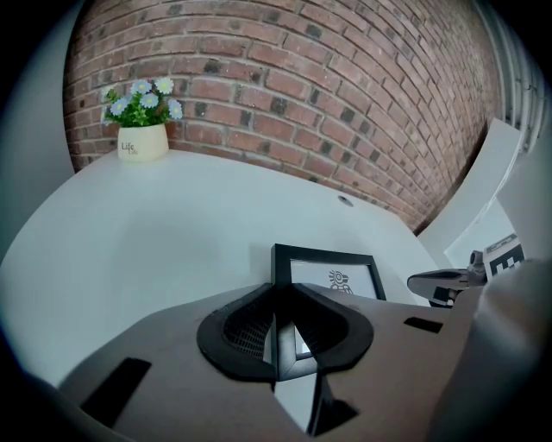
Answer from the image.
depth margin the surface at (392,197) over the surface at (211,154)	201 millimeters
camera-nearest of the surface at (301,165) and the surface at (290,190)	The surface at (290,190)
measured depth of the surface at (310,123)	303 millimeters
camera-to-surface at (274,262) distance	119 millimeters
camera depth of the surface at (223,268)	122 millimeters
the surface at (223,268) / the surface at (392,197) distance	753 millimeters
